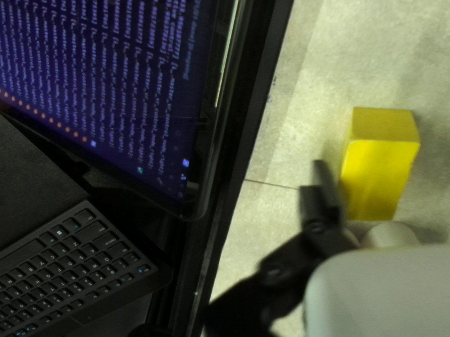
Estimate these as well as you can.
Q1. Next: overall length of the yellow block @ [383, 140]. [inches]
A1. It comes to about 2.1 inches.

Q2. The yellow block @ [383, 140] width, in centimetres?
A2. 2.9 centimetres wide.

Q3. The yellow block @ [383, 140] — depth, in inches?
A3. Looks like 5.1 inches.

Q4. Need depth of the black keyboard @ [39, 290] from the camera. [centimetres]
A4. That's 44.0 centimetres.

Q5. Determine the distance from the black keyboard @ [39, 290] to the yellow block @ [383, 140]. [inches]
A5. Close to 19.4 inches.

